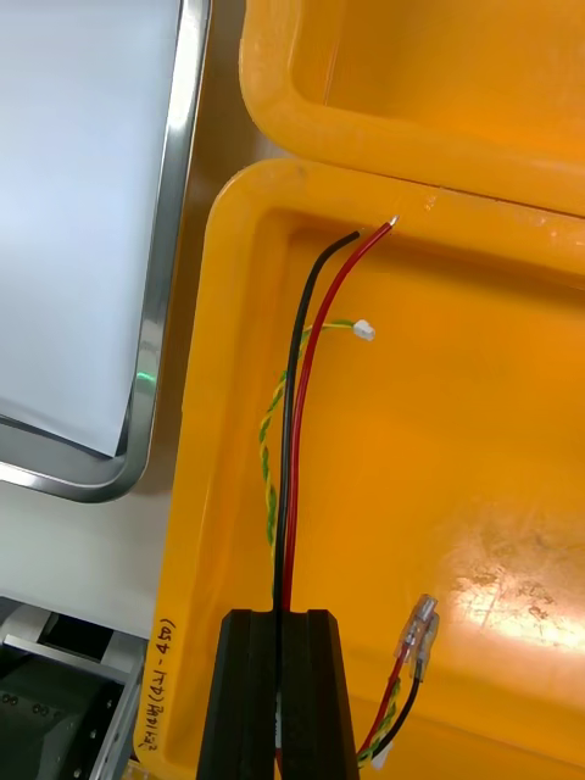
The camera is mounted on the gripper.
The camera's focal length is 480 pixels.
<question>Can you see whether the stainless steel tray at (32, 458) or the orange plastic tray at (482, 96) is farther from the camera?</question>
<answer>the stainless steel tray</answer>
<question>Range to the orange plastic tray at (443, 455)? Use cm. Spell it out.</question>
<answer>twenty-four centimetres</answer>
